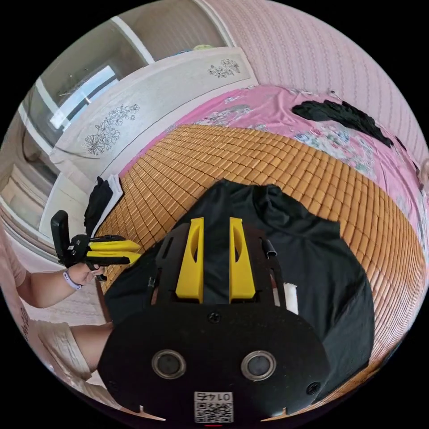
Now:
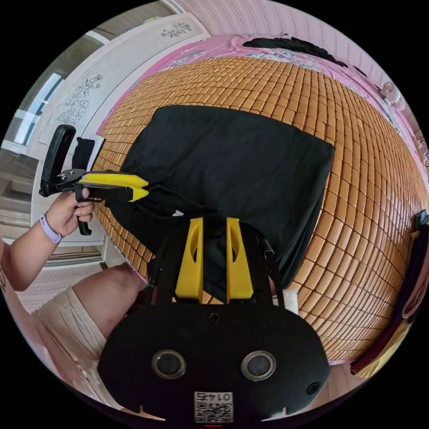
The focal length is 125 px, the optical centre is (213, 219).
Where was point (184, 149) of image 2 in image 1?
hidden
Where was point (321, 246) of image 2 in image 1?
out of view
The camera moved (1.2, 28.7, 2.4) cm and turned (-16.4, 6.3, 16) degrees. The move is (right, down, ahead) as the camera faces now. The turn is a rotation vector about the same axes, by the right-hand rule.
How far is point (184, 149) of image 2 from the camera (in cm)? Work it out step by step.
In image 1: hidden, so can't triangulate
Depth by eye ~ 23.8 cm
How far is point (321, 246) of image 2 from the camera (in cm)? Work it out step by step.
In image 1: out of view, so can't triangulate
Depth by eye ~ 15.5 cm
